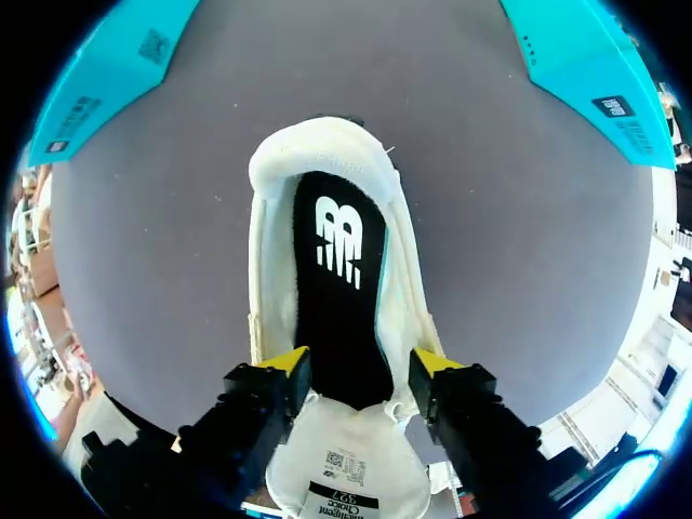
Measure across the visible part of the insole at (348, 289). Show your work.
Real span ≈ 5.4 cm
Opposite edges: (297, 292), (377, 288)
Apparent span = √((377 - 297)² + (292 - 288)²) = 80 px
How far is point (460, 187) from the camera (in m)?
0.171
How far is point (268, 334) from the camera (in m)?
0.105
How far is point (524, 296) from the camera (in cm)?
20.7
